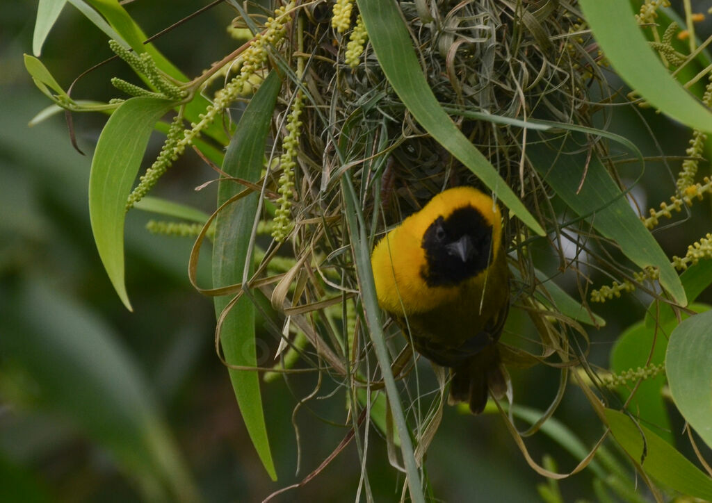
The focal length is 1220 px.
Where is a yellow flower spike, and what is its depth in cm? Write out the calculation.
Location: (288, 170)
Edge pixels: (279, 241), (299, 90)
Span in pixels = √((299 - 279)² + (241 - 90)²) = 152 px
True span ≈ 4.9 cm
Distance from the camera = focal length · true span / span in pixels = 1220 · 4.9 / 152 = 39.3 cm
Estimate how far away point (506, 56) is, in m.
0.402
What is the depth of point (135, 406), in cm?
54.8
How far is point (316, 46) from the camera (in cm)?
41.6
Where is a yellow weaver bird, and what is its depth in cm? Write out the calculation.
Location: (450, 287)
Edge pixels: (433, 198), (475, 413)
Span in pixels = √((475 - 433)² + (413 - 198)²) = 219 px
True span ≈ 8.2 cm
Distance from the camera = focal length · true span / span in pixels = 1220 · 8.2 / 219 = 45.7 cm
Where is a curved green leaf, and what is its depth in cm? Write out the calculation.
Location: (238, 256)
Edge pixels: (269, 475), (272, 74)
Span in pixels = √((272 - 269)² + (475 - 74)²) = 401 px
True span ≈ 13.9 cm
Distance from the camera = focal length · true span / span in pixels = 1220 · 13.9 / 401 = 42.3 cm
